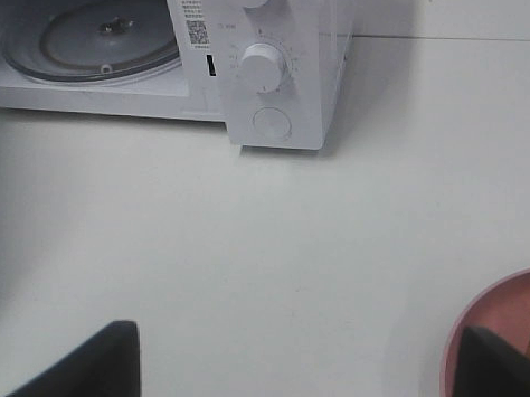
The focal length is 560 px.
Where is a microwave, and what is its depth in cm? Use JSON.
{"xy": [242, 48], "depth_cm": 46.4}
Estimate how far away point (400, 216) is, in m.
0.482
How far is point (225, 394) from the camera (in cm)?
38.1
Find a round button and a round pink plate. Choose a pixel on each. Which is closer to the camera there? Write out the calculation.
Round button: at (272, 123), depth: about 51.5 cm
Round pink plate: at (508, 305), depth: about 38.9 cm
Depths: 38.9 < 51.5
Closer: round pink plate
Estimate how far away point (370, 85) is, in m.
0.621
